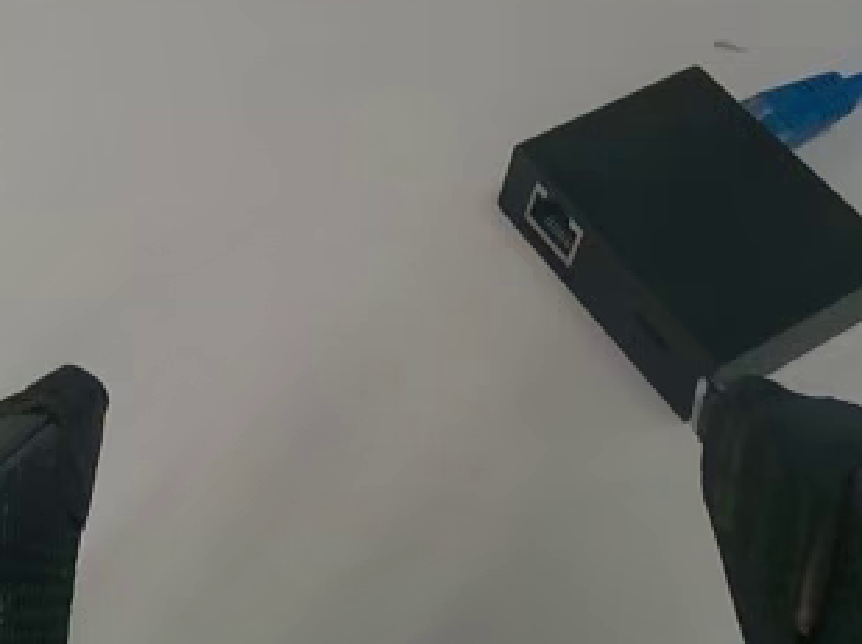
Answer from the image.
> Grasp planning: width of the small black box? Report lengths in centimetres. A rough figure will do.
Best guess: 6 cm.
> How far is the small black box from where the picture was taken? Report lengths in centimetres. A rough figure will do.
19 cm.
